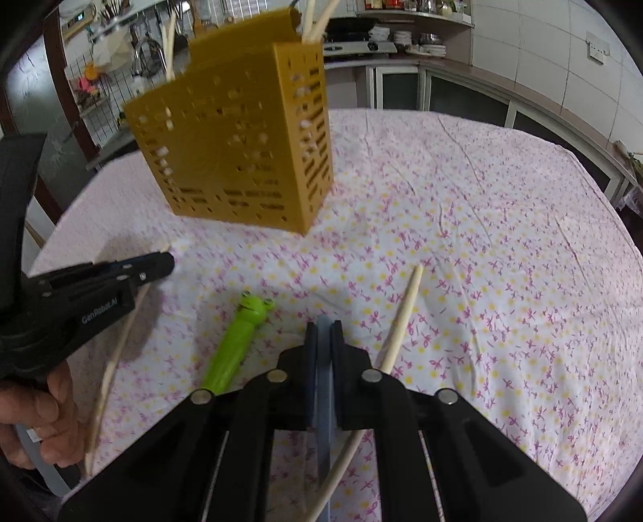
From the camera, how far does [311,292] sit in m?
0.15

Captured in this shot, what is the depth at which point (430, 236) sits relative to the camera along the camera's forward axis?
16.6cm

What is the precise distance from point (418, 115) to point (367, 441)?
39.9cm

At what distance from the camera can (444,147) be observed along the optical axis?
0.25m

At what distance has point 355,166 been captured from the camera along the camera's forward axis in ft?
0.76

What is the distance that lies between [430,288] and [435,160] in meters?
0.16

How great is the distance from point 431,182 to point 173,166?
226 millimetres

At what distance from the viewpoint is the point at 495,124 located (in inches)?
28.97

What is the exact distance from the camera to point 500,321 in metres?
0.12

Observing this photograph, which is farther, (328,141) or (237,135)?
(328,141)

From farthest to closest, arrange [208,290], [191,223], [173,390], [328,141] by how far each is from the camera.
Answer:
1. [191,223]
2. [328,141]
3. [208,290]
4. [173,390]

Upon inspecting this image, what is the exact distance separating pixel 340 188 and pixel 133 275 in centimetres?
17.4

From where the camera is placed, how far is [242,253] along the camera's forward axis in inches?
6.92

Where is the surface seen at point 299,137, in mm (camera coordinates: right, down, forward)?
(-14, -76, 135)

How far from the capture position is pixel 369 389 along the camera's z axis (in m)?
0.07

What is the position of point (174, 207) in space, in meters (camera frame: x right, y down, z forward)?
(-0.146, -0.056, 0.210)

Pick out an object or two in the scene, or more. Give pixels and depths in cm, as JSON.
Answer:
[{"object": "green frog-handled utensil", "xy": [235, 341], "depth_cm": 12.7}, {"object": "white floral cloth", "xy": [502, 281], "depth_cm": 13.6}, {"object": "thin blue-grey utensil handle", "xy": [324, 385], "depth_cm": 10.7}]

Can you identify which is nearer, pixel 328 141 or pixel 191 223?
pixel 328 141
